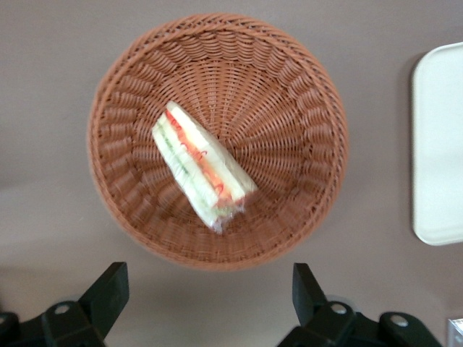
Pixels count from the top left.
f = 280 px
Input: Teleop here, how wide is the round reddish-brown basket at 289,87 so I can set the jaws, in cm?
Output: 28.9
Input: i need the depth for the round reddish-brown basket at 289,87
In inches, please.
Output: 13.0
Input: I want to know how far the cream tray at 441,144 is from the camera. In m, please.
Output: 0.370
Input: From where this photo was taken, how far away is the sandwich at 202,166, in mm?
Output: 275
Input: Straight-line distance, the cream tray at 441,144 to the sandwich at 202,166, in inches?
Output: 12.7
